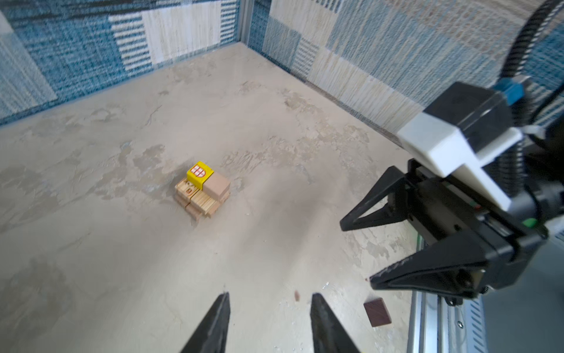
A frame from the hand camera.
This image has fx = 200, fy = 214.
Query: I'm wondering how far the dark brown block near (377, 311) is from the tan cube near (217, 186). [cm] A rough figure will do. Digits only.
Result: 31
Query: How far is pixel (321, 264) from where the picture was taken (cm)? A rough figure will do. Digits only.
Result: 34
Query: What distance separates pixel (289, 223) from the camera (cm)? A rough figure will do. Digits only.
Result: 36
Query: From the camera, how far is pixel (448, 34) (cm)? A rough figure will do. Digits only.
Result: 45
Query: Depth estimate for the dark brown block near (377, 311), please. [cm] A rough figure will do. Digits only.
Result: 31
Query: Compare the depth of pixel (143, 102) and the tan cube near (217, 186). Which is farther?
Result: pixel (143, 102)
